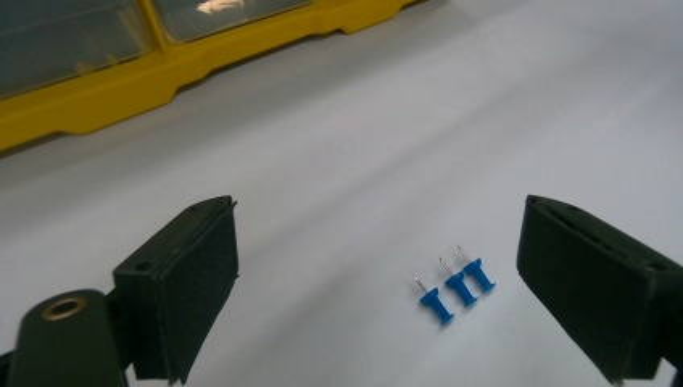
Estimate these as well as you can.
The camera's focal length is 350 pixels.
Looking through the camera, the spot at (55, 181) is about 17.4 centimeters away.
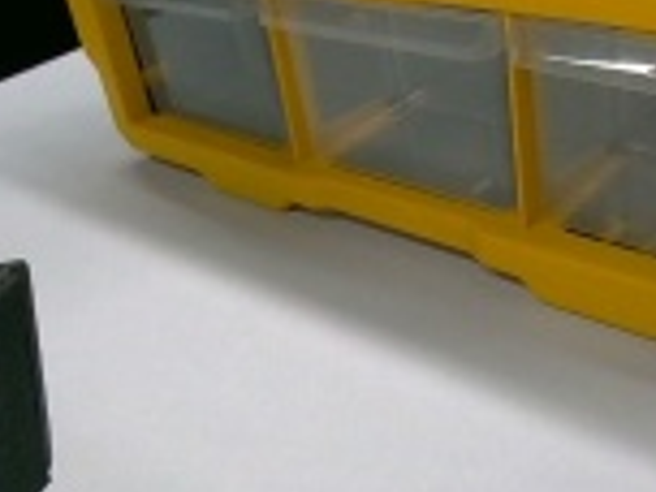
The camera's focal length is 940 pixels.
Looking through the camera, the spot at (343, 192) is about 39.9 centimeters away.
